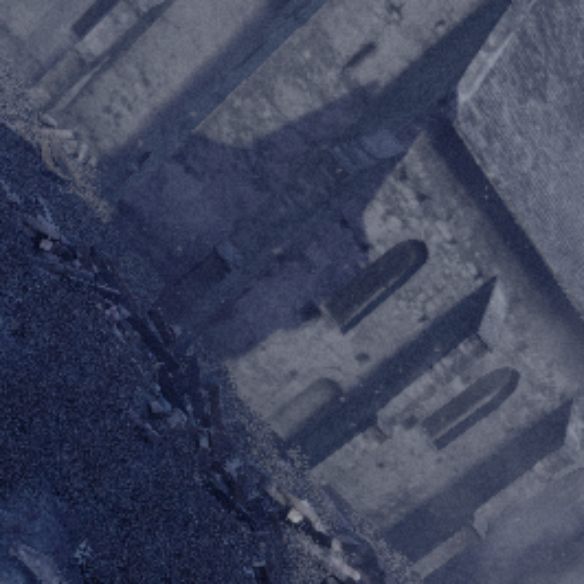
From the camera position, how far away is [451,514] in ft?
59.8

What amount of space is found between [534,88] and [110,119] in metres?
10.7

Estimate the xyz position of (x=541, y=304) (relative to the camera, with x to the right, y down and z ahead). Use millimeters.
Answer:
(5609, 385, 17366)

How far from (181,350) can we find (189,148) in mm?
5620

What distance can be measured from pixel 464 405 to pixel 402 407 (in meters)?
3.07

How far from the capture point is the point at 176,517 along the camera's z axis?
836cm

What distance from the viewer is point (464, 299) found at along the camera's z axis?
16845 mm

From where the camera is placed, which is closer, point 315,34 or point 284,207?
point 284,207

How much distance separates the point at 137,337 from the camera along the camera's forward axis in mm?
11989

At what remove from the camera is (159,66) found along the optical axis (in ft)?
64.2

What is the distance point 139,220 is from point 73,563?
11.2m

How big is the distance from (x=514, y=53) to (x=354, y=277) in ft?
18.8

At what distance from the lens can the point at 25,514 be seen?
6.25 m

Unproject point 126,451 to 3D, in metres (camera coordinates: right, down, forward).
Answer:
(-2.12, 2.03, 8.52)

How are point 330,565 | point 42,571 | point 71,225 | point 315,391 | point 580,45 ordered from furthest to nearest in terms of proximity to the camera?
point 580,45 > point 315,391 > point 71,225 > point 330,565 > point 42,571

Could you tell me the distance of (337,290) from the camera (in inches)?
630

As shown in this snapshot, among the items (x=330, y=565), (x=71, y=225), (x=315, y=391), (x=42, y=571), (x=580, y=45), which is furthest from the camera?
(x=580, y=45)

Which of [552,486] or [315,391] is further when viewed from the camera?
[552,486]

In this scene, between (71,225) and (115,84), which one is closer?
(71,225)

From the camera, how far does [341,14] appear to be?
16.2 m

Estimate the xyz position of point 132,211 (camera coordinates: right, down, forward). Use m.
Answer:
(-3.86, -1.86, 16.56)

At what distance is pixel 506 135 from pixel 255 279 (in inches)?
238

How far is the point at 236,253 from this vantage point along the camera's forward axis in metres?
14.1
